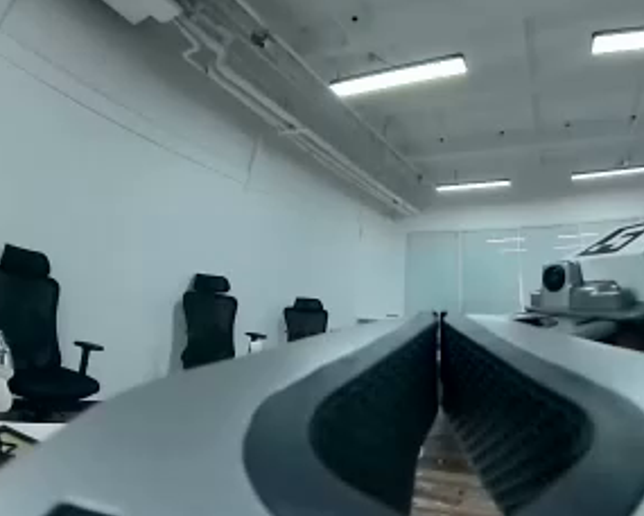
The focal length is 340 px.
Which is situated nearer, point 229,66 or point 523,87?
point 229,66

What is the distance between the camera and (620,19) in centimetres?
163.3

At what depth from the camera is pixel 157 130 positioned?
278.0 centimetres

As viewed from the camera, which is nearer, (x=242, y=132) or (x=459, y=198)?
(x=242, y=132)

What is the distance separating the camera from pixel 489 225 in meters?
5.12

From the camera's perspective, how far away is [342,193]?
16.274ft

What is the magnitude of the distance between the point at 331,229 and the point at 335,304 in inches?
41.01

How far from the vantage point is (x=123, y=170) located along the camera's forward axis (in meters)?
2.63

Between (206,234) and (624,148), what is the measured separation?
5761mm

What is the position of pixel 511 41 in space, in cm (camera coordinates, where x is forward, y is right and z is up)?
(233.7, 170.7, 196.3)

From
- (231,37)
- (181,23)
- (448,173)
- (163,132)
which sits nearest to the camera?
(181,23)

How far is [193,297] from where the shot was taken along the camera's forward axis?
10.422 ft

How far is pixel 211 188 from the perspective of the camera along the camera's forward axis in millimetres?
3310

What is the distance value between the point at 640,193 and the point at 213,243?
5768 millimetres

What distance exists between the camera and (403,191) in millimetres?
5587

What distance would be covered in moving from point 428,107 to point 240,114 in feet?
7.32

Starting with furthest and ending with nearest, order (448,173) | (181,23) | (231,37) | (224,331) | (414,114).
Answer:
(448,173) → (414,114) → (224,331) → (231,37) → (181,23)

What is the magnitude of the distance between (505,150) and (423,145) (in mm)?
1265

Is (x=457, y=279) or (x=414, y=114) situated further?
(x=457, y=279)

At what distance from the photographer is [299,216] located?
169.81 inches

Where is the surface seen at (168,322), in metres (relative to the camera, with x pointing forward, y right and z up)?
(3.110, -1.329, -0.592)

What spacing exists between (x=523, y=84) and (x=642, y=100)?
5.482ft

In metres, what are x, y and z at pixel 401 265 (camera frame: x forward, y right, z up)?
(6.278, 1.424, -0.180)
